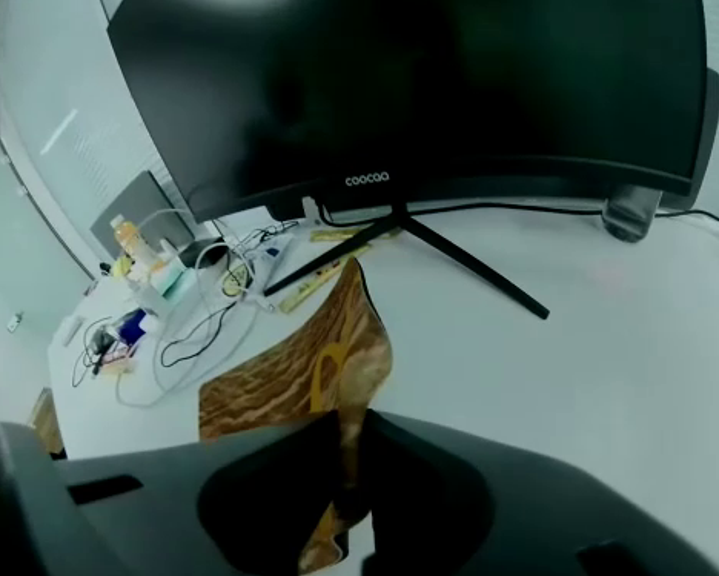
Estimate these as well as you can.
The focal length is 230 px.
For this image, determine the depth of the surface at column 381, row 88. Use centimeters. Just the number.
15.4
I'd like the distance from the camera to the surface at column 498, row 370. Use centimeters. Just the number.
16.1
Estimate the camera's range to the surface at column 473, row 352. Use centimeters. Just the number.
17.8
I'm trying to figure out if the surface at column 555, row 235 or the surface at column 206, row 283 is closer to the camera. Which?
surface at column 555, row 235
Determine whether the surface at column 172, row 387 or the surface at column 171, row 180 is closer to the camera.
surface at column 172, row 387
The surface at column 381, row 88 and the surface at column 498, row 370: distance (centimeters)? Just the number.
24.1
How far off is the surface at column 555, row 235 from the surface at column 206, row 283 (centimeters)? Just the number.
53.0
